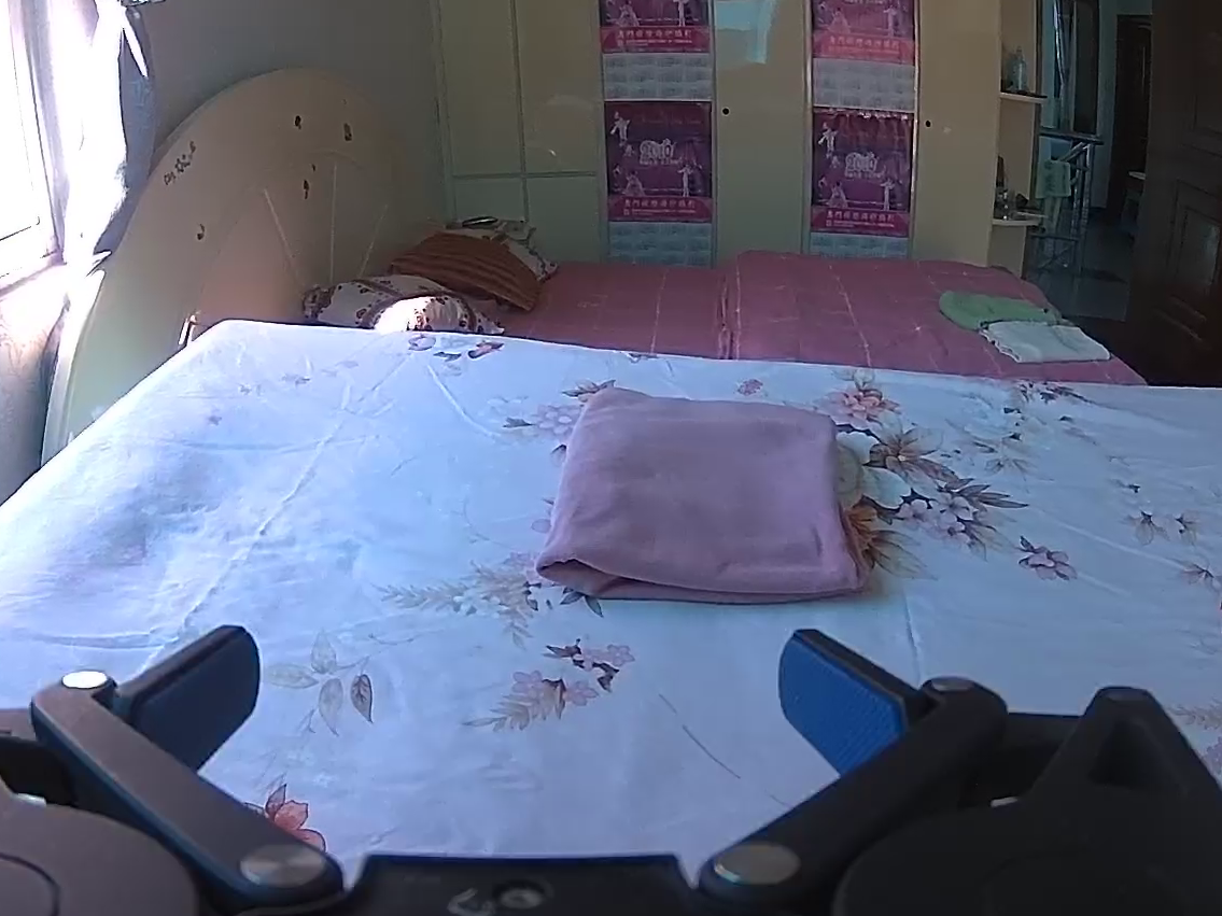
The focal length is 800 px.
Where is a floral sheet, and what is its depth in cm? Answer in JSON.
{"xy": [349, 495], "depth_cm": 70.9}
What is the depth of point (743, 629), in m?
0.530
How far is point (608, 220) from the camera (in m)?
2.883
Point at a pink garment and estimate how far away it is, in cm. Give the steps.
Location: (684, 499)
Edge pixels: (560, 490), (839, 504)
Apparent size = sqrt((839 - 560)^2 + (504 - 490)^2) = 279 px
Real size: about 21.8 cm
Distance from the camera = focal length * real size / apparent size = 800 * 21.8 / 279 = 62.5 cm
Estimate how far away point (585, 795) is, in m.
0.419
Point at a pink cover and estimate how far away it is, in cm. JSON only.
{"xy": [791, 306], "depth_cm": 185.4}
